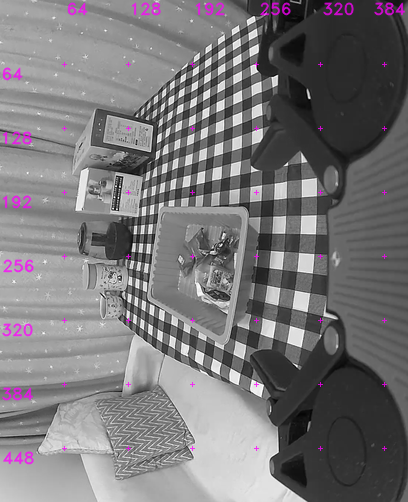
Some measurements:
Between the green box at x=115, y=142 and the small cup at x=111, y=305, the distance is 521 millimeters.
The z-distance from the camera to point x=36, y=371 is 1087 millimeters.
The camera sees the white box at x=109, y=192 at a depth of 796 millimeters.
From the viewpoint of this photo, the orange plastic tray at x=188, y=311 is 528 millimeters away.
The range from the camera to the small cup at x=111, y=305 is 866 millimeters.
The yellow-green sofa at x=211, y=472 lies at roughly 920 millimeters from the camera.
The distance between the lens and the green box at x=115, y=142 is 713 millimeters.
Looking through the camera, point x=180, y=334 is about 621 millimeters away.
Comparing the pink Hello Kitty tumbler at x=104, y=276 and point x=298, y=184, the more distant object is the pink Hello Kitty tumbler at x=104, y=276.
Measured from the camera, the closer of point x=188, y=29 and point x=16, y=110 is point x=16, y=110.
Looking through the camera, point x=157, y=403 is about 1190 millimeters away.
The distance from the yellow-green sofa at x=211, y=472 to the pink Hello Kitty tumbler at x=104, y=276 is 965 millimeters.
